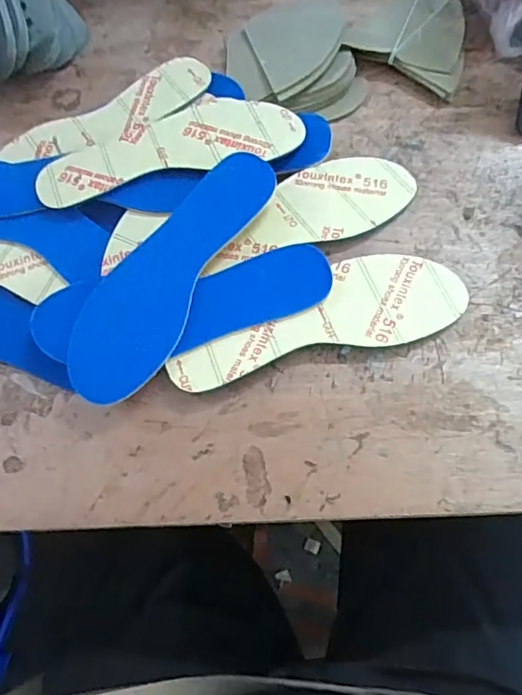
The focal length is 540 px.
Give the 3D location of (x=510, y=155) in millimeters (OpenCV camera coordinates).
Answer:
(201, -155, 436)

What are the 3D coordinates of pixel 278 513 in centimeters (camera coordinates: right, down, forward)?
(1.1, 10.8, 35.2)

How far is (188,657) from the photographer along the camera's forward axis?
49.1 cm

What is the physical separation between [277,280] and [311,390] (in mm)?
84

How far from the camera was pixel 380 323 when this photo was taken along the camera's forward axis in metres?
0.382

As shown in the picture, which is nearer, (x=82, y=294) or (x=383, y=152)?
(x=82, y=294)

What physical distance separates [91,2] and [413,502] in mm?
581

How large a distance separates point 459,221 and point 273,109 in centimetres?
17.7

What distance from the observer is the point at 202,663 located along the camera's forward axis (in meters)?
0.501

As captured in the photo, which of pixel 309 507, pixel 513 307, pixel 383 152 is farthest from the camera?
pixel 383 152

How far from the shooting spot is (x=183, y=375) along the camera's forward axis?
378 millimetres

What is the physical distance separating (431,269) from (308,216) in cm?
10.1

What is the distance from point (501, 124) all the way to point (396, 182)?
0.106 meters

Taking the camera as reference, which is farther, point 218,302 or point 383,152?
point 383,152

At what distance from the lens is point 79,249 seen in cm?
41.8

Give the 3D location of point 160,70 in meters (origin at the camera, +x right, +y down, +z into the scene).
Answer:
(-0.089, -0.245, 0.479)

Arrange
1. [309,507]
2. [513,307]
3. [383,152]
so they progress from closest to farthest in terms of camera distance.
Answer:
[309,507], [513,307], [383,152]

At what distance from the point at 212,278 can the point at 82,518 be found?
189mm

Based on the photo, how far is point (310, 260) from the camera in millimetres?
397

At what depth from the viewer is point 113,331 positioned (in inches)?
15.21

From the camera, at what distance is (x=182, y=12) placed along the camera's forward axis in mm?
549

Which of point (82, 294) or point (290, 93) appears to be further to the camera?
point (290, 93)

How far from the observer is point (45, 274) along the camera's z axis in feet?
1.374
